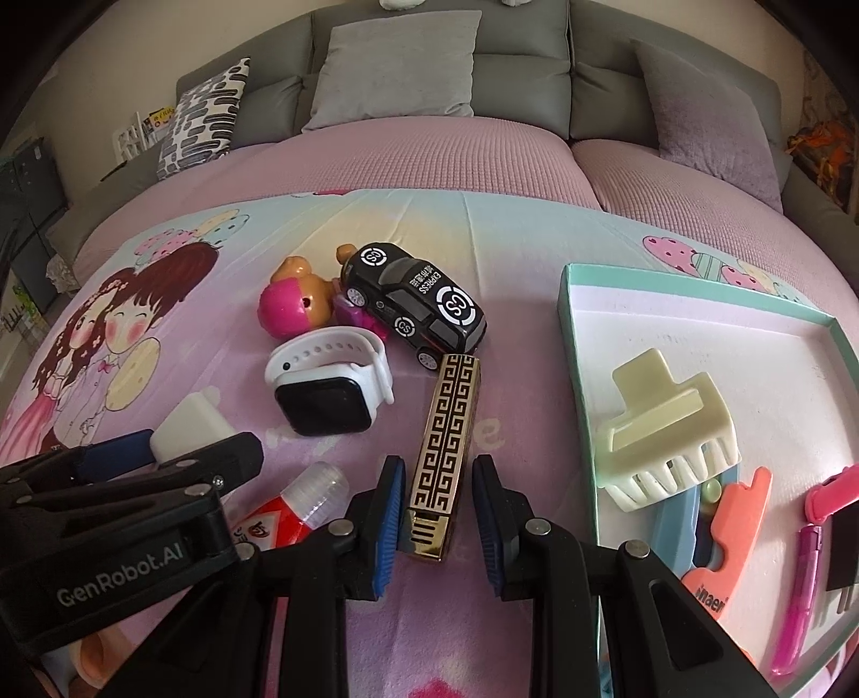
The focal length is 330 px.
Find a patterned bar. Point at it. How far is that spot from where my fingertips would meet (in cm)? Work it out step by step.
Where the fingertips would meet: pixel (438, 470), depth ≈ 12.9 cm
Patterned bar: pixel (428, 524), depth ≈ 10.3 cm
Ahead = object depth - fingertip depth = 10.3 - 12.9 = -2.6 cm
Right of the fingertips ≈ -0.4 cm
Down from the fingertips ≈ 1.2 cm
Straight-line distance = √(ahead² + right² + down²) = √((-2.6)² + (-0.4)² + 1.2²) = 2.9 cm
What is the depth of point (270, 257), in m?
0.221
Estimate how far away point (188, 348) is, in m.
0.172
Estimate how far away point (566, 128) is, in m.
0.608
